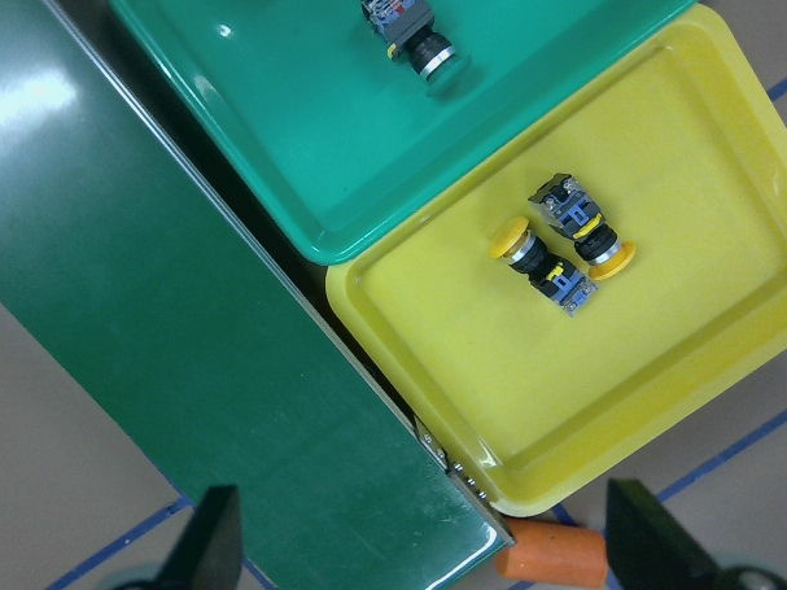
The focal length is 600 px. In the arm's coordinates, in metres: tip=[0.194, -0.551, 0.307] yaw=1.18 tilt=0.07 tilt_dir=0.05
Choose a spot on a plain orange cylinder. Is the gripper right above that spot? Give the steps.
Plain orange cylinder: at (549, 554)
Spot straight below the gripper: (379, 293)
Error right in the picture ≈ 0.131 m
Error up in the picture ≈ -0.212 m
Picture right, in the arm's axes = (cos(yaw), sin(yaw)) = (cos(1.18), sin(1.18)) = (0.381, 0.925)
Picture up, in the arm's axes = (-sin(yaw), cos(yaw)) = (-0.925, 0.381)
Move = error right * picture right + error up * picture up = 0.131 * (0.381, 0.925) + (-0.212) * (-0.925, 0.381) = (0.246, 0.040) m
New position = tip + move = (0.194, -0.551) + (0.246, 0.040) = (0.440, -0.511) m
Distance to move = sqrt(0.246^2 + 0.040^2) = 0.249 m
Lined up (within 0.02 m)? 0.249 >= 0.02, so no
